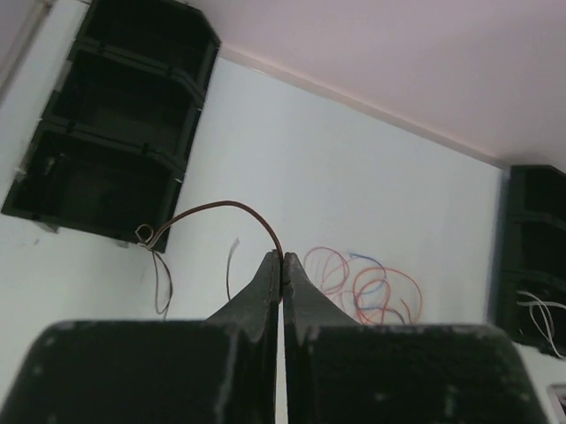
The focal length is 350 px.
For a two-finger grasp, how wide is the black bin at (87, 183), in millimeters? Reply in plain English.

Close to 116mm.

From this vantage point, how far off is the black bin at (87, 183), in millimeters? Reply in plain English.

Depth: 491mm.

